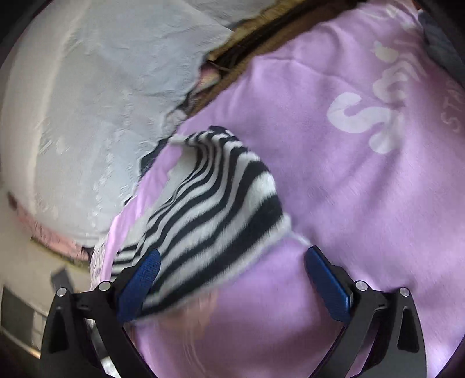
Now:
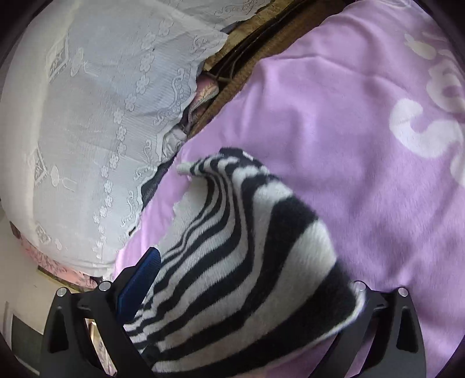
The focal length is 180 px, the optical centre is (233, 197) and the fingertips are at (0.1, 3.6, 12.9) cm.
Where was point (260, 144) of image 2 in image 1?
[239, 124]
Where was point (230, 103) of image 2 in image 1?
[225, 91]
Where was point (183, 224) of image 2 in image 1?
[174, 185]
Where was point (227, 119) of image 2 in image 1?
[219, 104]
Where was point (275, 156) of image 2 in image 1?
[248, 133]
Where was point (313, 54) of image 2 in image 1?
[291, 57]
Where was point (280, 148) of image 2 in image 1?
[253, 127]
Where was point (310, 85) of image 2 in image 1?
[281, 81]
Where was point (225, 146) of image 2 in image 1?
[214, 125]
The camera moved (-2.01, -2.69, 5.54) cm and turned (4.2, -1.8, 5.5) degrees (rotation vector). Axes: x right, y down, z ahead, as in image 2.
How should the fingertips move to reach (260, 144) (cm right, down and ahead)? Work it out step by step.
Match in image 1: (239, 124)
Lens distortion: small
Corrected for the turn = (239, 124) rotated by (-4.2, 1.8, -5.5) degrees = (238, 138)
Parallax in x = 238 − 260 = -22 px
Pixels from centre = 238 − 233 = 5 px
Depth = (focal length × move right − pixels from centre × move ahead) / parallax = (180 × (-2.01) − 5 × 5.54) / (-22) = (-361.8 − 27.7) / (-22) = -389.5 / (-22) = 17.7 cm
Right of the camera ≈ 2.8 cm
Down from the camera ≈ -5.4 cm
From the fingertips = (right, down, depth) − fingertips = (2.8, -5.4, 17.7) − (0.1, 3.6, 12.9) = (2.7, -9.0, 4.8) cm
Would closing now pinch that exact spot? no
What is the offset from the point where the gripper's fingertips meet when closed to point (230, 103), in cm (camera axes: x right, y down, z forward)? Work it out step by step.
Match in image 1: (225, 91)
Lens distortion: too large to triangulate
Estimated depth ≈ 25.0 cm
Right of the camera ≈ -0.4 cm
Down from the camera ≈ -14.5 cm
From the fingertips = (right, down, depth) − fingertips = (-0.4, -14.5, 25.0) − (0.1, 3.6, 12.9) = (-0.5, -18.1, 12.1) cm
Would closing now pinch that exact spot? no
